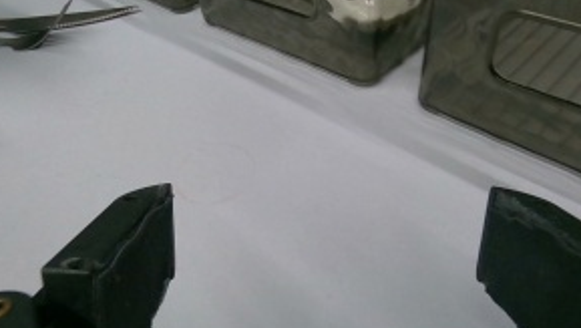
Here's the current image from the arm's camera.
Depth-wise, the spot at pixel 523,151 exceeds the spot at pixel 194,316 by 0.038 m.
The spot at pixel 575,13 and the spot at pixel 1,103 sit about 0.310 m from each other.
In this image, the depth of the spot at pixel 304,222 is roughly 0.183 m.
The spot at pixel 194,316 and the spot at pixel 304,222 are 0.058 m apart.
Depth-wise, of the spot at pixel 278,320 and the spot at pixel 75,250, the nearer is the spot at pixel 75,250.
